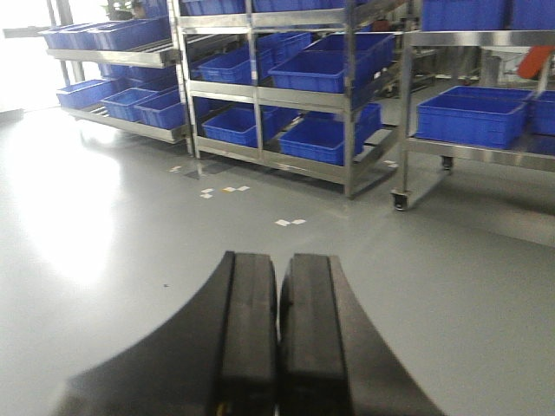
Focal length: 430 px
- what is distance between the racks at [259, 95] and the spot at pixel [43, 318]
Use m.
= 1.590
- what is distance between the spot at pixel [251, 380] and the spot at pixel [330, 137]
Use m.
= 2.631
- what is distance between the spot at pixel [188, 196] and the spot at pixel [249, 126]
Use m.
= 0.804
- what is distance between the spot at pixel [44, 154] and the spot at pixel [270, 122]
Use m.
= 1.817
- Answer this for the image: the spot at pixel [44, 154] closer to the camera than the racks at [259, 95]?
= No
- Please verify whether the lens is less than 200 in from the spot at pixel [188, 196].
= Yes
